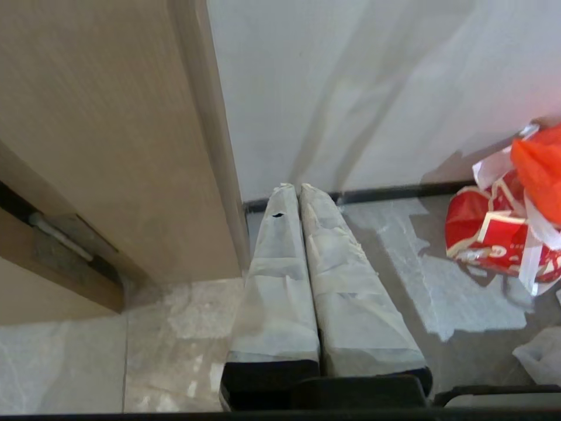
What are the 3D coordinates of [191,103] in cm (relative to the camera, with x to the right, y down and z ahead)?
(-7.1, -8.6, 30.5)

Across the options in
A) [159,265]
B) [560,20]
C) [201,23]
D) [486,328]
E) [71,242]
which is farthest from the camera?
[486,328]

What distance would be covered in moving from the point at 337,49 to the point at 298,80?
66mm

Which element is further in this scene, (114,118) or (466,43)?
(466,43)

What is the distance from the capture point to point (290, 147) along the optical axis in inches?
26.40

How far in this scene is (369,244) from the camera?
0.84 metres

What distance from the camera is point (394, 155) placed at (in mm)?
737

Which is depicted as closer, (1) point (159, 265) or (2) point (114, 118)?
(2) point (114, 118)

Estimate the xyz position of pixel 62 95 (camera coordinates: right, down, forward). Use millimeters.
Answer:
(-166, -88, 283)

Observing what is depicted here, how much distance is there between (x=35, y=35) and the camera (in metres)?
0.24

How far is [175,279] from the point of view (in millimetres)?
759

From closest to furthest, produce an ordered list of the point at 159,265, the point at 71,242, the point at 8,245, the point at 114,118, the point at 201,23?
the point at 201,23
the point at 114,118
the point at 8,245
the point at 71,242
the point at 159,265

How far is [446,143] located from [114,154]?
0.59m

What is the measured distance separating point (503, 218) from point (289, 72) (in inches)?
16.73

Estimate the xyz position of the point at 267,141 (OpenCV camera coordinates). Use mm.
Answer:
(-22, -116, 644)

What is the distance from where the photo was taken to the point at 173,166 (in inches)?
15.14

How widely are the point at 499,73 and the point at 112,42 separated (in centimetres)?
53.2

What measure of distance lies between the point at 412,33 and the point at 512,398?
482mm

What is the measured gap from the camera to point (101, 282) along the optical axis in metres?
0.66

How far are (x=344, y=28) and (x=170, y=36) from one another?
0.898 feet

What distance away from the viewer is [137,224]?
0.50 meters

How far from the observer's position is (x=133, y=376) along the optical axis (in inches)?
27.70
